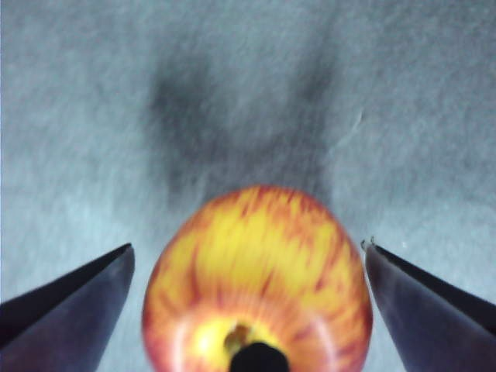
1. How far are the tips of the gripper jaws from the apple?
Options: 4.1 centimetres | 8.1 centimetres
4.1 centimetres
